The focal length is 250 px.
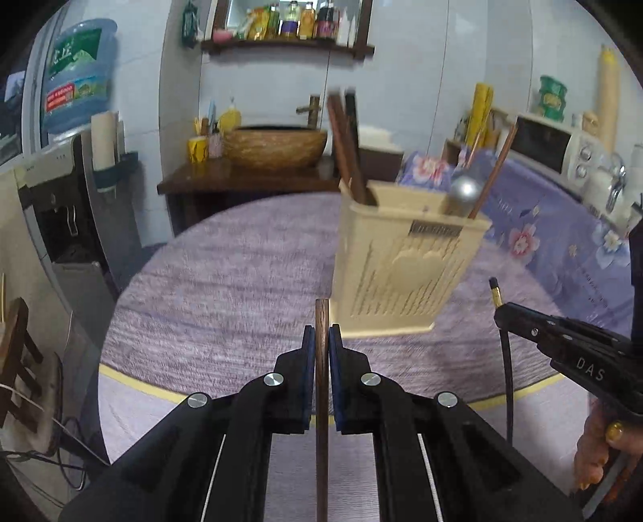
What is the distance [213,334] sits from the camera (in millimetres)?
249

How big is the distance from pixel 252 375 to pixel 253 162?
2.263 feet

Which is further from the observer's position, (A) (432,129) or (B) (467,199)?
(A) (432,129)

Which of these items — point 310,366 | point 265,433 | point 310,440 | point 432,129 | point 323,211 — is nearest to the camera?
point 265,433

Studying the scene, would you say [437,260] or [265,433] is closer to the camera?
[265,433]

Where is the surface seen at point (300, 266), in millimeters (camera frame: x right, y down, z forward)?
(-32, -4, 363)

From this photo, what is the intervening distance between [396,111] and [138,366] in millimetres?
1328

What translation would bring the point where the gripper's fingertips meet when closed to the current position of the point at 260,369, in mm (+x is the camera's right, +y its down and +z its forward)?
(-61, 64, 94)

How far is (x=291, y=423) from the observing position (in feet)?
0.216

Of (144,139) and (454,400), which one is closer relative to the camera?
(454,400)

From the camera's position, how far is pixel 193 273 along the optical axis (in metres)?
0.322

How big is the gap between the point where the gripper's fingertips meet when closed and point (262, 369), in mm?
129

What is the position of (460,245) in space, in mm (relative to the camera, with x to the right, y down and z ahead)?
(128, -22, 202)

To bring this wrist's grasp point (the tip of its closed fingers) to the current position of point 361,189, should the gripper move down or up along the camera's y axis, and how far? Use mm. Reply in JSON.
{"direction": "up", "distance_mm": 92}

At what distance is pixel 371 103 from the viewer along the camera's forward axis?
3.183 ft

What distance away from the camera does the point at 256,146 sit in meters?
0.672

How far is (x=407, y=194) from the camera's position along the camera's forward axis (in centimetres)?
23.8

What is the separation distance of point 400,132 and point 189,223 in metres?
1.060

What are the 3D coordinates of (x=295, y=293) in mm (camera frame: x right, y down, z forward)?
(-35, 31, 318)

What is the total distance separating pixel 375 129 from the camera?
0.643m

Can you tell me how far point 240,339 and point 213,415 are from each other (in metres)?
0.196

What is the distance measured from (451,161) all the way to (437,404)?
139.4 cm

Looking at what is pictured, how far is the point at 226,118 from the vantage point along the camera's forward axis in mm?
868

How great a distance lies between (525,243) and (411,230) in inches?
30.25

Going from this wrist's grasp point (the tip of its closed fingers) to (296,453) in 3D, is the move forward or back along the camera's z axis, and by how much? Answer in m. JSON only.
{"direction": "forward", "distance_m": 0.032}

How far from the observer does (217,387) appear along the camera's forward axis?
0.658ft

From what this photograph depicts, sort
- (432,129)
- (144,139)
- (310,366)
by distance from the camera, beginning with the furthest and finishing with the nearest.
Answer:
(432,129)
(144,139)
(310,366)
